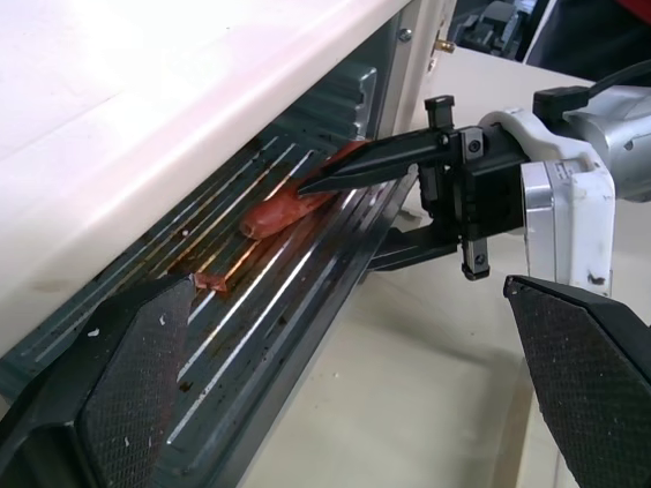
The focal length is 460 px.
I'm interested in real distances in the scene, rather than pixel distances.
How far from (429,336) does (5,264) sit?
25.3 centimetres

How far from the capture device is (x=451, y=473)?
0.227 meters

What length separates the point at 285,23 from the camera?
0.132 metres

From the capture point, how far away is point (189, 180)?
93 millimetres

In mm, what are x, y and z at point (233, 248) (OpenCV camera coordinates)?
(-46, 2, 225)

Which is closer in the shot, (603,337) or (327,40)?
(603,337)

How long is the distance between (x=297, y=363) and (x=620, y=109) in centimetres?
19.7

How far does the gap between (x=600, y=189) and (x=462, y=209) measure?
6.3 centimetres

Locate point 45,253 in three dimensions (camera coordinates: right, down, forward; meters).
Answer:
(-0.042, 0.001, 0.067)

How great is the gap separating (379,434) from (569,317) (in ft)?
0.596

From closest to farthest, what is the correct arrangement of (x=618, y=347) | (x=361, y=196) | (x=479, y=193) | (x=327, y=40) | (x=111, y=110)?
1. (x=618, y=347)
2. (x=111, y=110)
3. (x=327, y=40)
4. (x=479, y=193)
5. (x=361, y=196)

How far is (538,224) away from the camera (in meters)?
0.167

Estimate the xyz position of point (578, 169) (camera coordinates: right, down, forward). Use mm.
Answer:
(94, -28, 171)

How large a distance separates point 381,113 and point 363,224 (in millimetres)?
79

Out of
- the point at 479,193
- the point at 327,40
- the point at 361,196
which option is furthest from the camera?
the point at 361,196

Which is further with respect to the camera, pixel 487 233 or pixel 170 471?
pixel 487 233

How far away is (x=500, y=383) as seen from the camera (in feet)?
0.875

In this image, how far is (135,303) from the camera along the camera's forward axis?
7.9 centimetres

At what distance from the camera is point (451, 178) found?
0.225 meters

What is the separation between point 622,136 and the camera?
0.712 feet

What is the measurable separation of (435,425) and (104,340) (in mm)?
216

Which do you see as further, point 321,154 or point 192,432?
point 321,154

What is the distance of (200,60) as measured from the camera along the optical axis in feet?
0.366
